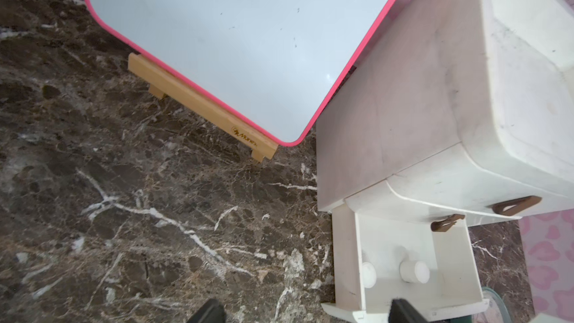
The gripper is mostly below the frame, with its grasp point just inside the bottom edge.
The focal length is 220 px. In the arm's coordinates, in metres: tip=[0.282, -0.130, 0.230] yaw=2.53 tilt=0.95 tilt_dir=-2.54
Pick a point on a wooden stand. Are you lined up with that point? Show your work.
Wooden stand: at (216, 118)
Where the gripper would land if lowered vertically: (230, 292)
Gap right in the picture ≈ -0.049 m
Gap up in the picture ≈ 0.188 m
Picture right, in the arm's axes = (cos(yaw), sin(yaw)) = (cos(2.53), sin(2.53)) = (-0.819, 0.574)
Picture up, in the arm's axes = (-sin(yaw), cos(yaw)) = (-0.574, -0.819)
Move = gap right * picture right + gap up * picture up = -0.049 * (-0.819, 0.574) + 0.188 * (-0.574, -0.819) = (-0.068, -0.182) m
New position = tip + move = (0.282, -0.130) + (-0.068, -0.182) = (0.214, -0.312) m
Distance to move = sqrt((-0.068)^2 + (-0.182)^2) = 0.194 m
Lined up (within 0.02 m)? 0.194 >= 0.02, so no
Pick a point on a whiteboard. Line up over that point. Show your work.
Whiteboard: at (237, 38)
Where the gripper would land if lowered vertically: (230, 292)
Gap right in the picture ≈ -0.042 m, ignoring height (the point only appears right of the landing spot because of the viewpoint)
Gap up in the picture ≈ 0.239 m
Picture right, in the arm's axes = (cos(yaw), sin(yaw)) = (cos(2.53), sin(2.53)) = (-0.819, 0.574)
Picture up, in the arm's axes = (-sin(yaw), cos(yaw)) = (-0.574, -0.819)
Move = gap right * picture right + gap up * picture up = -0.042 * (-0.819, 0.574) + 0.239 * (-0.574, -0.819) = (-0.103, -0.220) m
New position = tip + move = (0.282, -0.130) + (-0.103, -0.220) = (0.179, -0.350) m
Distance to move = sqrt((-0.103)^2 + (-0.220)^2) = 0.243 m
Lined up to begin with (within 0.02 m)? 0.243 >= 0.02, so no
